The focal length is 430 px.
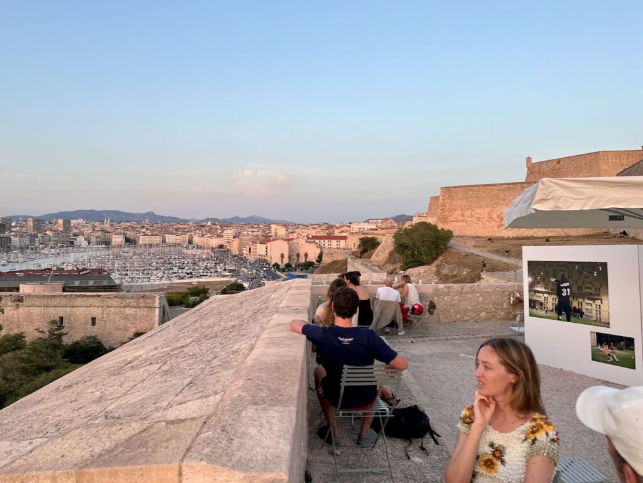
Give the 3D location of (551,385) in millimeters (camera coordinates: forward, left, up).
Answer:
(5121, -2717, -1705)

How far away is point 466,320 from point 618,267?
433 cm

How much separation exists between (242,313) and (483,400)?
15.9ft

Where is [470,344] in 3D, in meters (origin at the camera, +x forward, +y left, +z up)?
(7.13, -2.44, -1.69)

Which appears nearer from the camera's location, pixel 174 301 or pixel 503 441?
pixel 503 441

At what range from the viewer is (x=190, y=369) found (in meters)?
3.70

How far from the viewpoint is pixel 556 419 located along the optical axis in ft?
13.5

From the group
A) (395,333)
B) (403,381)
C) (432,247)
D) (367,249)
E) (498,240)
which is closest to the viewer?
(403,381)

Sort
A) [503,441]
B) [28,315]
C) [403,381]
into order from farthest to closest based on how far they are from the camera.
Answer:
[28,315] → [403,381] → [503,441]

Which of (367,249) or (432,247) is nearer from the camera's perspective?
(432,247)

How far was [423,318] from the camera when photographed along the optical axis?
25.9 ft

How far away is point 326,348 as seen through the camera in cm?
326

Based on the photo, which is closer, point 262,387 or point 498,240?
point 262,387

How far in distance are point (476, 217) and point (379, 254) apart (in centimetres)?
1129

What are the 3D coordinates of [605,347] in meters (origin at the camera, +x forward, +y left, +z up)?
(5.27, -3.45, -1.29)

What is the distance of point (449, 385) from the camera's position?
16.6ft

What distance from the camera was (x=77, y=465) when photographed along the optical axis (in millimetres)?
1671

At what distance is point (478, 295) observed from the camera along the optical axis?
359 inches

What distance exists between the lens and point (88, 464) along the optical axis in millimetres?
1656

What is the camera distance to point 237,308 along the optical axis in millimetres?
7098

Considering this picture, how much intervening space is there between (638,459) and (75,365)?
25.5m

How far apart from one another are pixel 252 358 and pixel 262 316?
2.26m

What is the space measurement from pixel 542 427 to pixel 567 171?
162 feet
